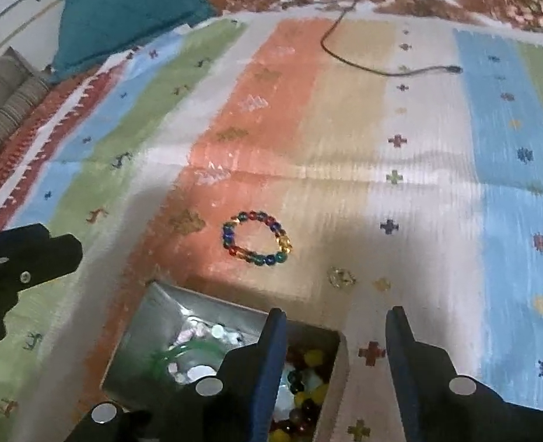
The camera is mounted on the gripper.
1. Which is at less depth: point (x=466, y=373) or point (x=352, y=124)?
Point (x=466, y=373)
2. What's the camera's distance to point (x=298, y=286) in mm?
290 mm
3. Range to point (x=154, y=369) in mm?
248 mm
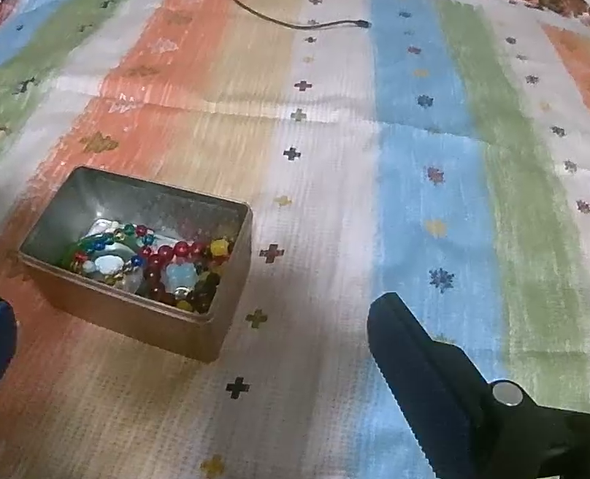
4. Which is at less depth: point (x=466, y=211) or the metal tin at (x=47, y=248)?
The metal tin at (x=47, y=248)
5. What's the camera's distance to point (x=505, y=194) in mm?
418 mm
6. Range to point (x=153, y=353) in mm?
299 mm
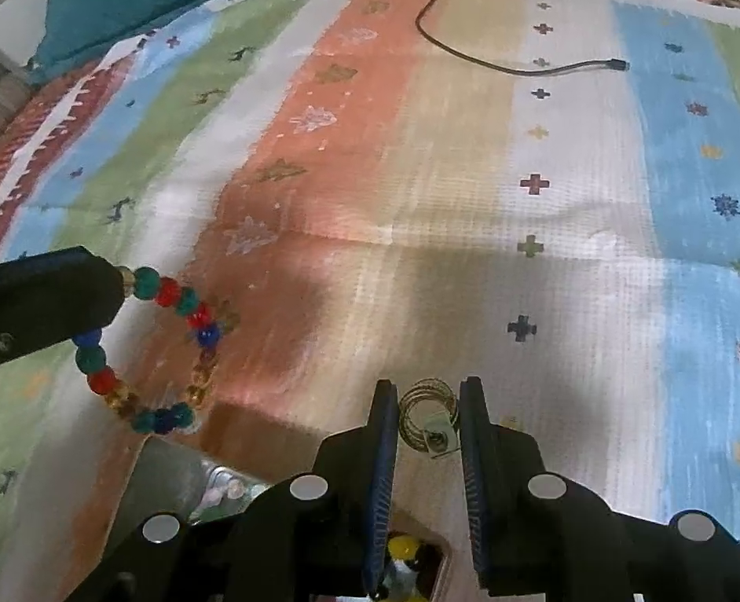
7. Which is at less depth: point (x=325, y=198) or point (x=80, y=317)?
Point (x=80, y=317)
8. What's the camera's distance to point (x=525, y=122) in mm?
349 mm
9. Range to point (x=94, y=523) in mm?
239 mm
